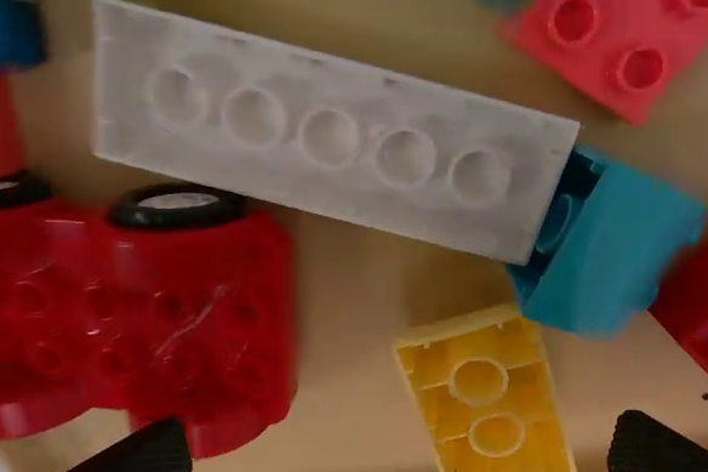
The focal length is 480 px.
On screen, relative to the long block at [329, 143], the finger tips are lower.
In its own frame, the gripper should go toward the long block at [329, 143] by 15 mm to the left and 52 mm up.
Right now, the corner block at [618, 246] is 56 mm from the gripper tips.
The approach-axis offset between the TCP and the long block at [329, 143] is 32 mm.
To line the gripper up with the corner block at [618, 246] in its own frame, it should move 40 mm to the right and 38 mm up.
